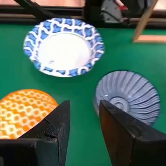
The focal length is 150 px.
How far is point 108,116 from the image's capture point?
0.291ft

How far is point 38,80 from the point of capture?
34.4cm

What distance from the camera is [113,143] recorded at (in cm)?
8.3

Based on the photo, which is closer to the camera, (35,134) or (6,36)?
(35,134)

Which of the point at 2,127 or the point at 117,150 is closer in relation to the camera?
the point at 117,150

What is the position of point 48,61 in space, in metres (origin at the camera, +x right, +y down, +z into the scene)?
(-0.084, -0.053, 0.368)

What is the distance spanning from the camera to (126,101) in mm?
323

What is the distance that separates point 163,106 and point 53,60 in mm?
269

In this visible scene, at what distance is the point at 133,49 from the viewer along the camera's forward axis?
1.364 ft

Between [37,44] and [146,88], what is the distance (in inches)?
10.58

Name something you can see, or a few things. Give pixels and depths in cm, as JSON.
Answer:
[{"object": "small bowls", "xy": [130, 96], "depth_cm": 32.2}]

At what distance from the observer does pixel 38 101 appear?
0.847ft

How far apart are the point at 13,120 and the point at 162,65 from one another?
0.37 meters

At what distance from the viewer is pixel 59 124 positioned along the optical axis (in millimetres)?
69

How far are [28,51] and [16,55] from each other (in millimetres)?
64

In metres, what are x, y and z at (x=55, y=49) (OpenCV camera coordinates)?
(-0.072, -0.086, 0.387)

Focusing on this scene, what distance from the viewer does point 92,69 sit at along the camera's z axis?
372 millimetres

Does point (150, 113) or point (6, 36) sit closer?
point (150, 113)
